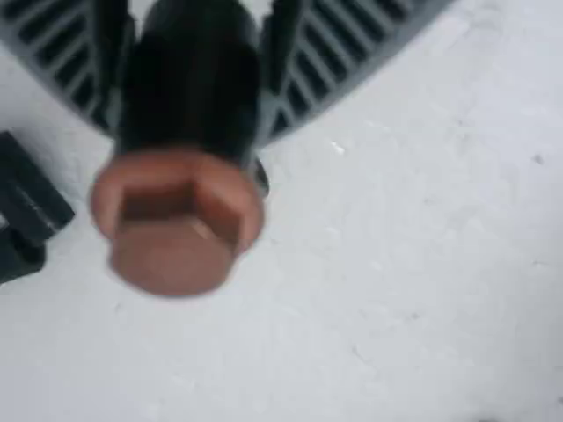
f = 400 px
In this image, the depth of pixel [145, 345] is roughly 24.7 cm.
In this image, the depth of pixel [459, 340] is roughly 24.7 cm.
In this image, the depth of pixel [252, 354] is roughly 24.8 cm.
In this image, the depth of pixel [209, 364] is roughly 24.8 cm.
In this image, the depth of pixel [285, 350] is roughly 24.7 cm.
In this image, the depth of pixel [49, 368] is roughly 24.4 cm.
